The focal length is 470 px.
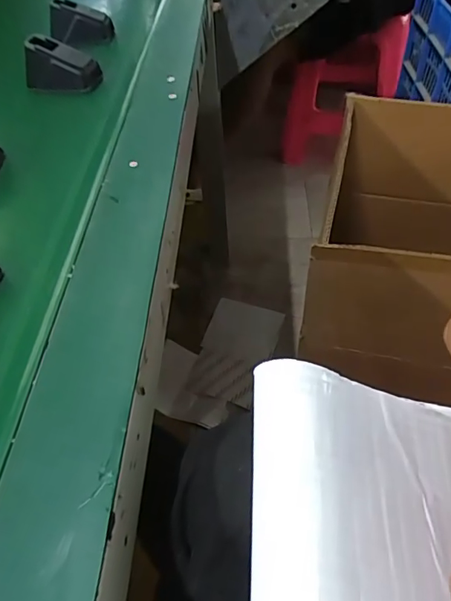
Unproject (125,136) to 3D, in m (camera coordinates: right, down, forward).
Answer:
(-0.081, -0.133, 0.380)

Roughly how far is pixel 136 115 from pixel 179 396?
744mm

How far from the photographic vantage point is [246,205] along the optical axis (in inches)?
56.41

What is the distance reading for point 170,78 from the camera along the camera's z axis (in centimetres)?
45.7

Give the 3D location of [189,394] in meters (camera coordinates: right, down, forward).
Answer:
(-0.080, 0.210, 1.044)

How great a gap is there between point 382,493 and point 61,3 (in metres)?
0.595

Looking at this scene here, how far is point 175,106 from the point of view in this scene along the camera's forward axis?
0.421 meters

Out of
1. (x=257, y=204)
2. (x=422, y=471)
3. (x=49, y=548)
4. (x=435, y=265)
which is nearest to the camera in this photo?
(x=49, y=548)

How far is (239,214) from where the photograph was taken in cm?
138.9

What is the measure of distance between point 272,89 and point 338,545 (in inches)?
62.64

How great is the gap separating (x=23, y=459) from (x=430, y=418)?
19.9 centimetres

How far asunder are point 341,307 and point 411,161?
349mm

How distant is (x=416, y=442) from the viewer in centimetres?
22.9

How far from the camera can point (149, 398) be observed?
0.245 metres

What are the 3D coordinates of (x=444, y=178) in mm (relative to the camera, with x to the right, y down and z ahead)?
(367, -205, 785)

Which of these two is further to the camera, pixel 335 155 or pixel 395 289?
pixel 335 155

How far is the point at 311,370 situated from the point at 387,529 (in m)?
0.071

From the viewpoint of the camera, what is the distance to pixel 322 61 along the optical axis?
1.464m

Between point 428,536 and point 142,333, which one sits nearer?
point 428,536

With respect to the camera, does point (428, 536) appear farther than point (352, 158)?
No

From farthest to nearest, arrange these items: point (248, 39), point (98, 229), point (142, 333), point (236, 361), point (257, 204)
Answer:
1. point (257, 204)
2. point (236, 361)
3. point (248, 39)
4. point (98, 229)
5. point (142, 333)

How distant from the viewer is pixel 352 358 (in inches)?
25.25

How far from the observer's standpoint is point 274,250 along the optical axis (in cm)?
135.2
